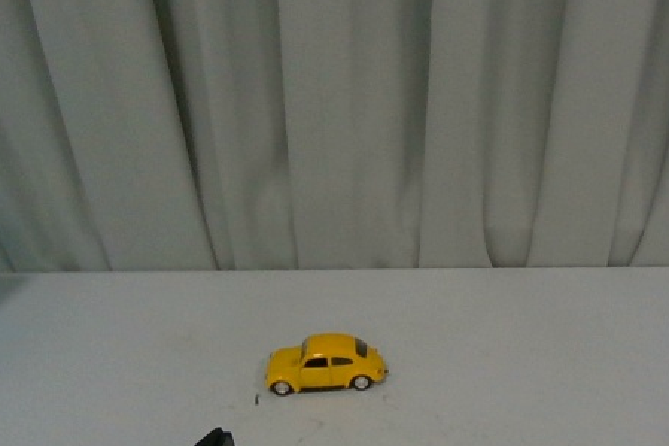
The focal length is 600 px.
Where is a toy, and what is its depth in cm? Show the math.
Position in the image: (333, 360)
Opposite edges: (267, 366), (382, 359)
Apparent size = √((382 − 267)² + (366 − 359)²) = 115 px
True size ≈ 9.5 cm
Depth = focal length × true size / apparent size = 600 × 9.5 / 115 = 49.6 cm
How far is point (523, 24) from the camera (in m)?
0.539
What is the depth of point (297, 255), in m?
0.669
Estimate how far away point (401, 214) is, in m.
0.640
